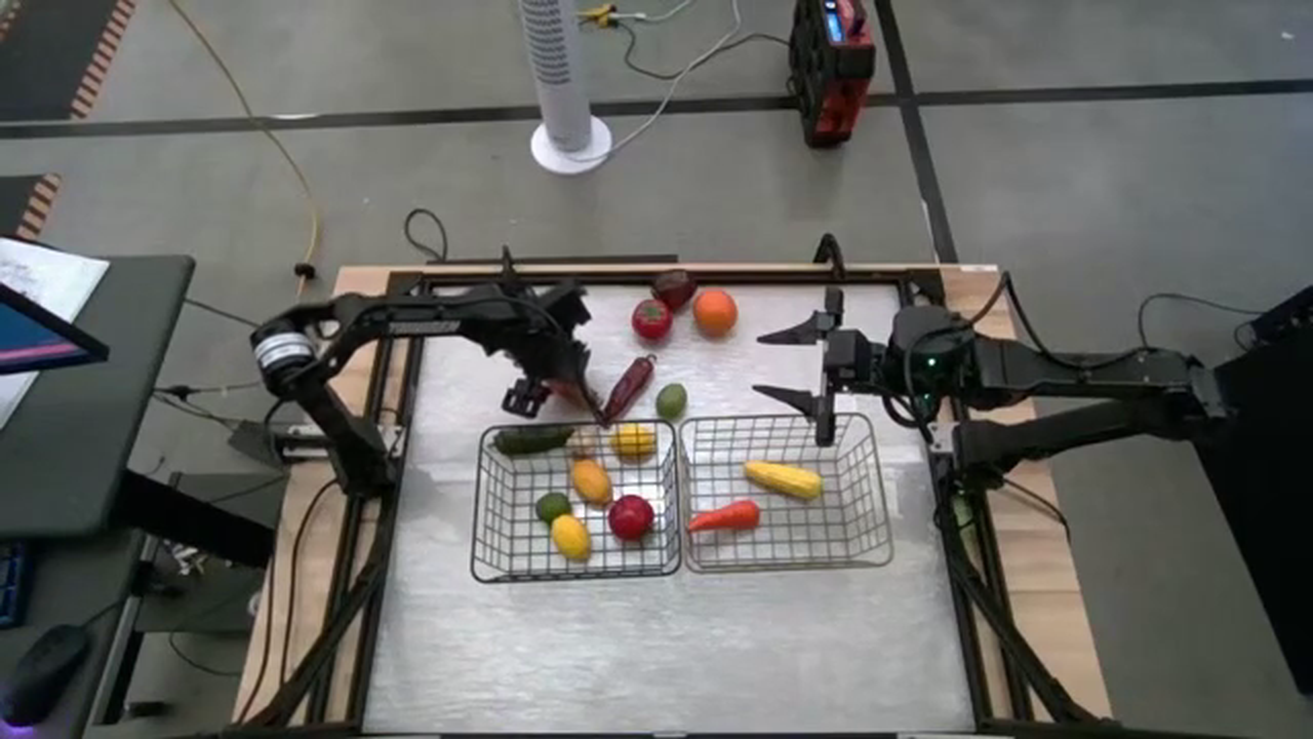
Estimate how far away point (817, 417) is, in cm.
72.3
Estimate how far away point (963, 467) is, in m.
0.911
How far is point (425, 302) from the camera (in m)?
0.770
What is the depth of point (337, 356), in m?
0.699
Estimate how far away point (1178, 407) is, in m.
0.693
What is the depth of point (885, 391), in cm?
73.2
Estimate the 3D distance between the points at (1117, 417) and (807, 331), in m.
0.391
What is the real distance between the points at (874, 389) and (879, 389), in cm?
0.4
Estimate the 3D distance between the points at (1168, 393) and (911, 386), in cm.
25.3
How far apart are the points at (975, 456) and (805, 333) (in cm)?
33.3
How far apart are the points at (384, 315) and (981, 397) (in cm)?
65.1
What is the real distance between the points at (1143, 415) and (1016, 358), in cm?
20.0
